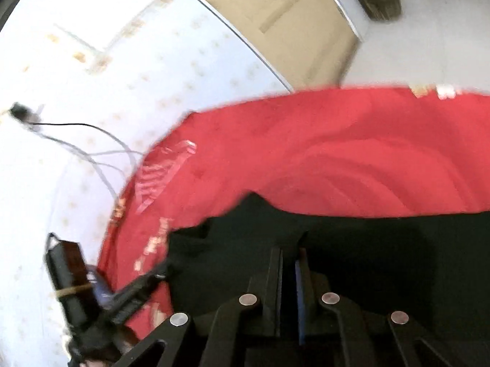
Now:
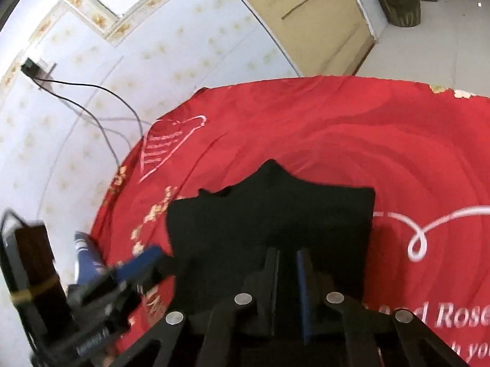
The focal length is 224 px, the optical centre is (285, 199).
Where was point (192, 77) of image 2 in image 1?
[178, 103]
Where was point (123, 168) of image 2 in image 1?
[122, 200]
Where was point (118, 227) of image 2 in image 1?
[122, 259]
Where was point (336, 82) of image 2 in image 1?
[316, 96]
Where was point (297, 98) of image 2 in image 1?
[279, 117]
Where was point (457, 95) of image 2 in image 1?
[441, 96]
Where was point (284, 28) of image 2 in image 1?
[265, 40]
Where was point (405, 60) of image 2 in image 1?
[390, 57]
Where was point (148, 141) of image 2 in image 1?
[142, 171]
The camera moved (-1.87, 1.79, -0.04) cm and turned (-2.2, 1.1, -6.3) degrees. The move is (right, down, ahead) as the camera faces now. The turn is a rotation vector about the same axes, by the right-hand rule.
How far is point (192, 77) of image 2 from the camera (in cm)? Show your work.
In image 1: (178, 103)
Lens distortion: too large to triangulate
Depth by eye ≈ 56.0 cm
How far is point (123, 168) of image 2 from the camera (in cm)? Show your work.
In image 1: (122, 200)
Lens distortion: too large to triangulate
Depth by eye ≈ 49.5 cm
